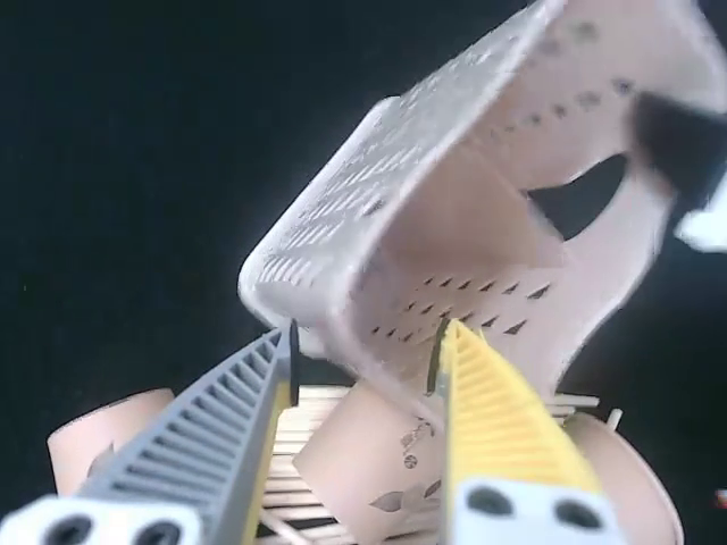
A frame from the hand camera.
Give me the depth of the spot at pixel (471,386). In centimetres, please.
About 10.8 cm from the camera.
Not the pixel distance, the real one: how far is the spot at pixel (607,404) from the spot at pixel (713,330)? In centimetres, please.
Looks like 10.0 cm.
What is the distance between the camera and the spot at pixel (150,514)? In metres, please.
The camera is 0.070 m from the spot at pixel (150,514).
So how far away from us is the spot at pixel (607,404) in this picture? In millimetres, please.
It's 319 mm away.
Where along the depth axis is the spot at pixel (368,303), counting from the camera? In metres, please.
I'd estimate 0.300 m.
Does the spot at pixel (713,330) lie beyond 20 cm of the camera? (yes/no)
yes
